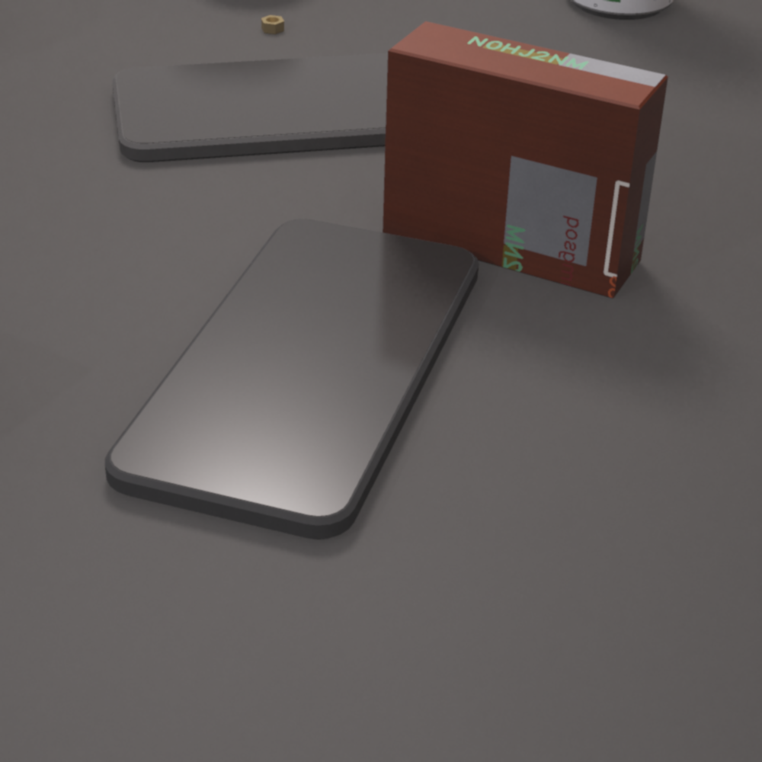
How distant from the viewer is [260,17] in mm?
707

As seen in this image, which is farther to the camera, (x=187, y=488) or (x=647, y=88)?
(x=647, y=88)

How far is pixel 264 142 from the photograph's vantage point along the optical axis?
0.590m

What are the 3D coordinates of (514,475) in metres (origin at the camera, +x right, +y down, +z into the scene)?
(0.039, 0.027, 0.437)

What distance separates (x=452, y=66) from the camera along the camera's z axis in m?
0.496

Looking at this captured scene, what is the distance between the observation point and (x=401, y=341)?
477 mm

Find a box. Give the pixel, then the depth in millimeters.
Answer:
[521, 155], 501 millimeters

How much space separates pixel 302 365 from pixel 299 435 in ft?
0.116

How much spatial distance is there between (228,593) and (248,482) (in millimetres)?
37

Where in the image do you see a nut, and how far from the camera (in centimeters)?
(272, 24), 68.8 centimeters

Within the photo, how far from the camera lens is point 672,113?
0.634m

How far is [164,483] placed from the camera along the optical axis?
41.8 centimetres

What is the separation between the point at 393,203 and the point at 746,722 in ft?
0.795

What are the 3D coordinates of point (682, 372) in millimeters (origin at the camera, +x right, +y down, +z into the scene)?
(97, -3, 481)

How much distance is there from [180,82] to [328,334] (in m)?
0.197

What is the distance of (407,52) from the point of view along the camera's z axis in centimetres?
50.2

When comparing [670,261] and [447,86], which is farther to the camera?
[670,261]

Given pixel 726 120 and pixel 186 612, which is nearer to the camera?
pixel 186 612

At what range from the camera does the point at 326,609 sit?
15.38 inches
